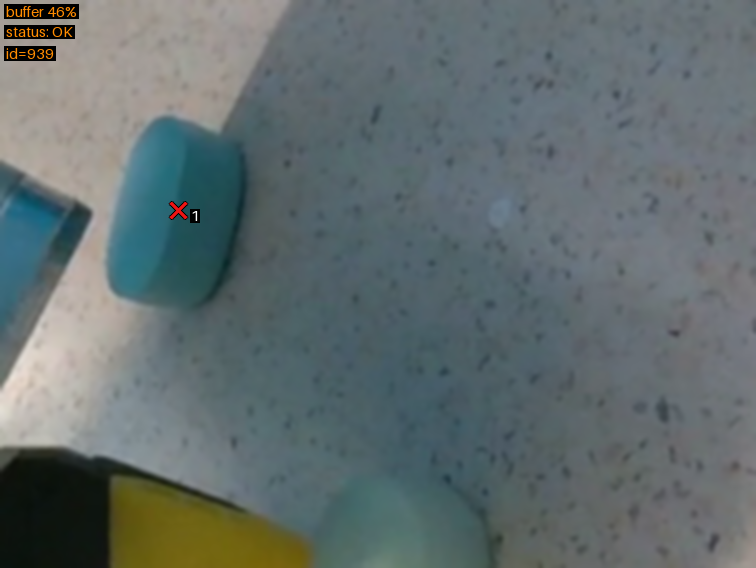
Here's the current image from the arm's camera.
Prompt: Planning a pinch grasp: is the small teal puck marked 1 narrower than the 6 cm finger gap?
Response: yes

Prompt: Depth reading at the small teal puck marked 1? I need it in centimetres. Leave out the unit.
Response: 33.4

